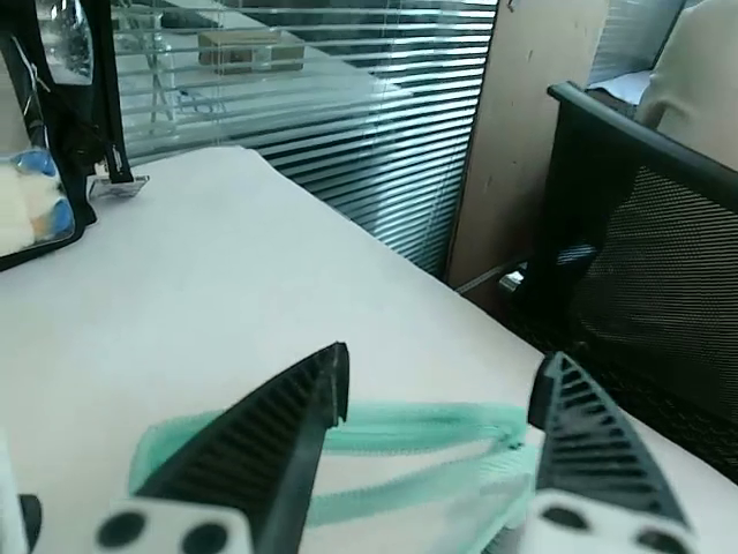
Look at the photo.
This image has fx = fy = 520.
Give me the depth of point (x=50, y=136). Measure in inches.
The camera is 16.0 inches from point (x=50, y=136).

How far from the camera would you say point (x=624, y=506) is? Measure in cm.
About 7.7 centimetres.

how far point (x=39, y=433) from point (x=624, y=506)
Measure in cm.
Approximately 36.6 centimetres.

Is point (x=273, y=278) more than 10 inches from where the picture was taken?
yes

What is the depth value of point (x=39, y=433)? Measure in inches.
Approximately 13.3 inches.

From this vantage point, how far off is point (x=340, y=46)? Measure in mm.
The camera is 740 millimetres from point (x=340, y=46).

